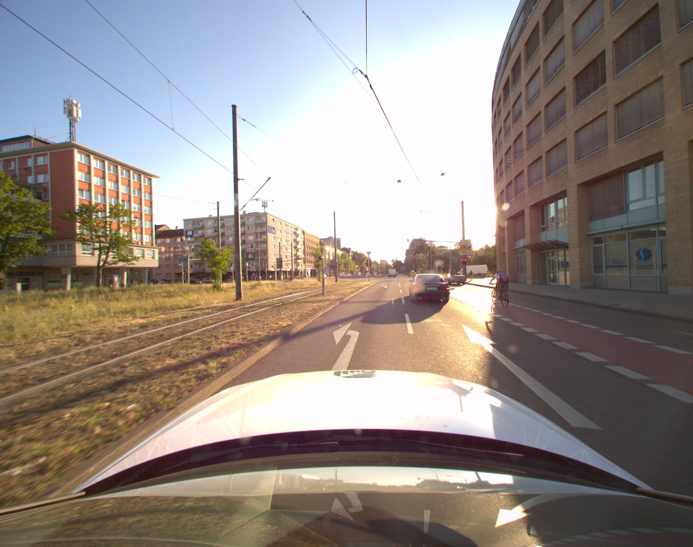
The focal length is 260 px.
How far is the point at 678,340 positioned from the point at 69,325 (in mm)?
16040

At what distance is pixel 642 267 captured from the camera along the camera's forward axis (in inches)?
550

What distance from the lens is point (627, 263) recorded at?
14681 millimetres

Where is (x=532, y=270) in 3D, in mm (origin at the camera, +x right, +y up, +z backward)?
(15735, 112, -22550)

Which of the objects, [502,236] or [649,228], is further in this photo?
[502,236]

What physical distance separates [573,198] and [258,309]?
2095cm

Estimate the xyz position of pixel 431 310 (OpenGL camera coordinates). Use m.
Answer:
(3.15, -1.50, -10.24)

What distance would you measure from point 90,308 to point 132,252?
152 ft

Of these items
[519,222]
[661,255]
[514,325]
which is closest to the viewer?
[514,325]

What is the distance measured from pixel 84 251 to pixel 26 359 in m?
57.4

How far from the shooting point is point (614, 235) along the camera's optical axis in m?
15.9

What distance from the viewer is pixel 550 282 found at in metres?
21.2

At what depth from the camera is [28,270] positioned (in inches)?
1555

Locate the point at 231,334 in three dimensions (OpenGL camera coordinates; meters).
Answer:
(-2.84, -1.45, -6.12)

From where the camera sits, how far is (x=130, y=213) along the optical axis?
42.1 metres

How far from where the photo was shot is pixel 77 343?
233 inches

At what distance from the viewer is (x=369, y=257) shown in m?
40.1

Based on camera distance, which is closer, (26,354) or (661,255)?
(26,354)

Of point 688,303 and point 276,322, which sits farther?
point 688,303

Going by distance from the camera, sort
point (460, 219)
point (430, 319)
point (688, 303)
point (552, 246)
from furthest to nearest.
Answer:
point (460, 219) → point (552, 246) → point (688, 303) → point (430, 319)

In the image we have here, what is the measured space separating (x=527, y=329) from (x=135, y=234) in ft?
208

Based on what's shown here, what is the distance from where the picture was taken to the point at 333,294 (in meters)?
16.9

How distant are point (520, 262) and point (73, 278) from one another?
225ft
